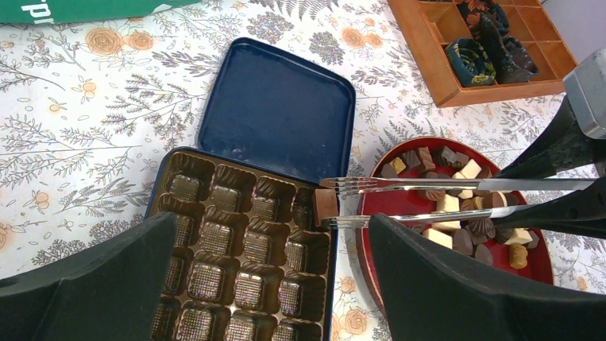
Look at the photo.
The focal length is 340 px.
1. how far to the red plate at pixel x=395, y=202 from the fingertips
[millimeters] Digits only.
337
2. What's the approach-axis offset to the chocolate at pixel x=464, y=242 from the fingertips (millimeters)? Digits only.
135
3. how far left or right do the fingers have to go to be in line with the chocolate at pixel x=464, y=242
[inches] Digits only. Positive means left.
-9.6
